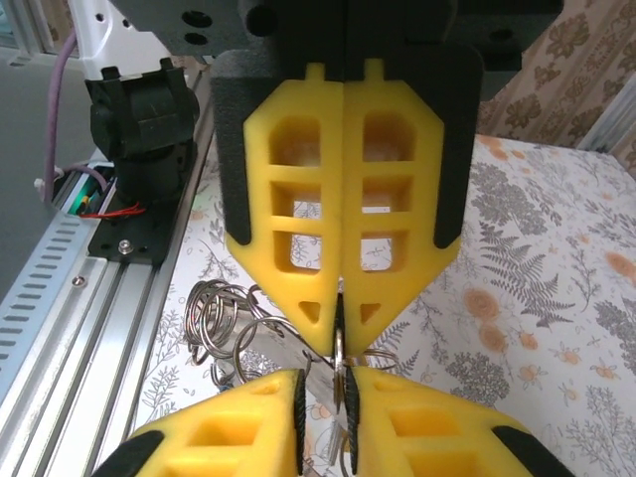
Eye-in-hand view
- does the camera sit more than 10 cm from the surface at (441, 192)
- no
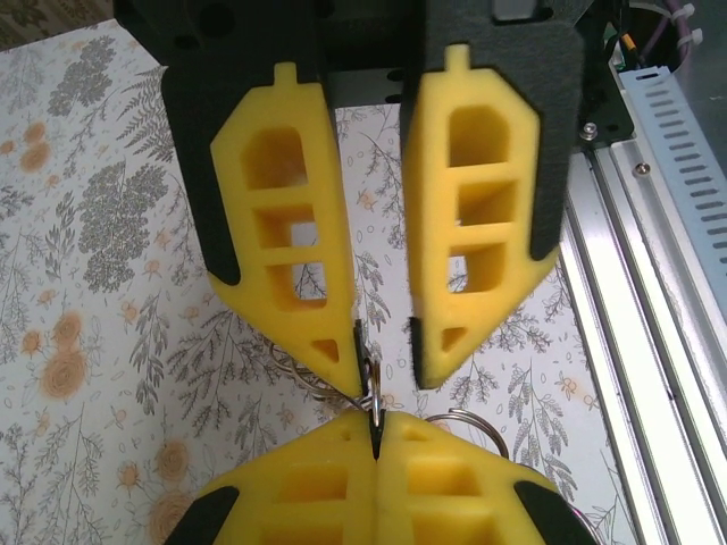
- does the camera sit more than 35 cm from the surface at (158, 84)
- yes
